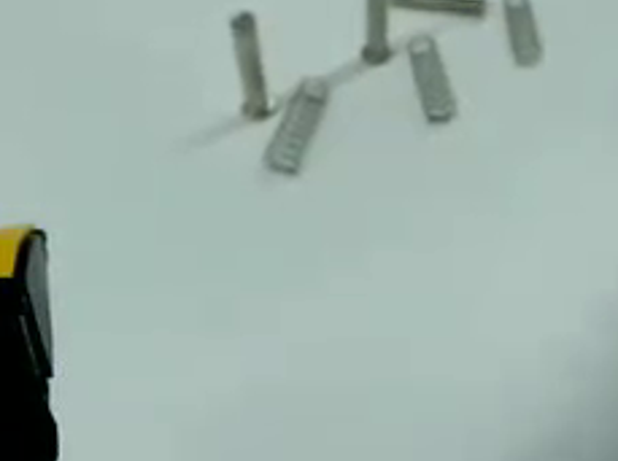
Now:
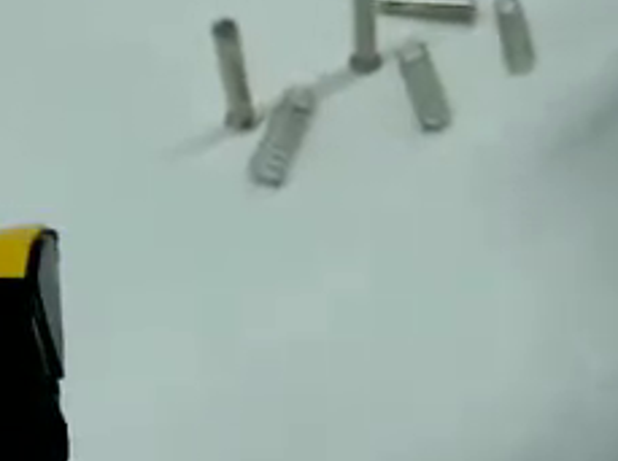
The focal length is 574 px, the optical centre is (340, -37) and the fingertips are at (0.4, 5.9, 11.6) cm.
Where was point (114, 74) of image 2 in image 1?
[130, 66]
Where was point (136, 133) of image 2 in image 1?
[151, 124]
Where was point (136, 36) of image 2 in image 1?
[152, 28]
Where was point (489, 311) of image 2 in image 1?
[494, 297]
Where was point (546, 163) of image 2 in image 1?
[551, 153]
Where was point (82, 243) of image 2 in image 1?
[88, 238]
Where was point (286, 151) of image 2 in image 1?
[302, 140]
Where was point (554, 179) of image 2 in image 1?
[558, 170]
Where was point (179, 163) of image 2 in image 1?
[192, 153]
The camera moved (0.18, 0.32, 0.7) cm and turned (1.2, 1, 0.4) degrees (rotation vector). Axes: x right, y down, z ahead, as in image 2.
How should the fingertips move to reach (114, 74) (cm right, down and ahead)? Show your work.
In image 1: (130, 66)
Lens distortion: too large to triangulate
Depth ≈ 30.0 cm
Right of the camera ≈ -12.6 cm
Down from the camera ≈ 6.2 cm
Offset = (right, down, depth) - fingertips = (-12.6, 6.2, 30.0) - (0.4, 5.9, 11.6) = (-13.0, 0.3, 18.4) cm
Between the fingers? no
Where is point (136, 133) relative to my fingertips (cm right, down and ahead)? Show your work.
In image 1: (151, 124)
Lens distortion: too large to triangulate
Depth ≈ 26.1 cm
Right of the camera ≈ -10.0 cm
Down from the camera ≈ 8.4 cm
Offset = (right, down, depth) - fingertips = (-10.0, 8.4, 26.1) - (0.4, 5.9, 11.6) = (-10.4, 2.5, 14.5) cm
Between the fingers? no
